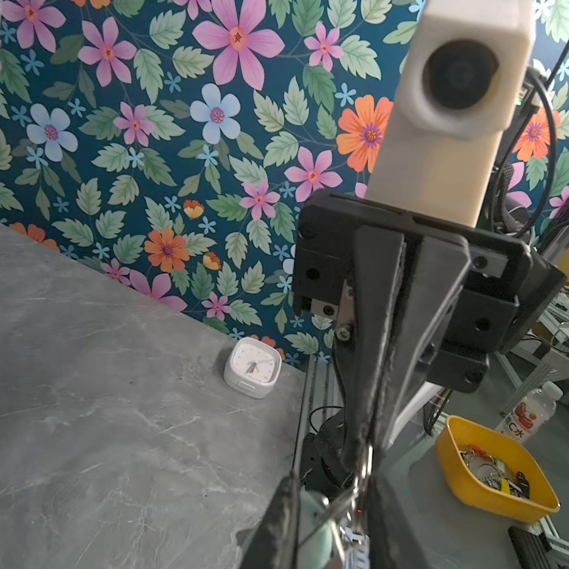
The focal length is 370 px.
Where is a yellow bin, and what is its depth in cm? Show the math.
Position in the image: (453, 467)
Endpoints: (436, 449), (557, 498)
Size in the image = √((557 - 436)² + (498 - 449)²) = 131 px
Real size ≈ 25.9 cm
Depth = focal length · real size / size in the image = 370 · 25.9 / 131 = 73.2 cm
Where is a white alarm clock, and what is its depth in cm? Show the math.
Position in the image: (254, 363)
Endpoints: (229, 356), (277, 380)
Size in the image = √((277 - 229)² + (380 - 356)²) = 54 px
Real size ≈ 9.1 cm
Depth = focal length · real size / size in the image = 370 · 9.1 / 54 = 62.4 cm
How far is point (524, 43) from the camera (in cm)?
10.7
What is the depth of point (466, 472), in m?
0.654
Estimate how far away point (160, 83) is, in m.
0.616
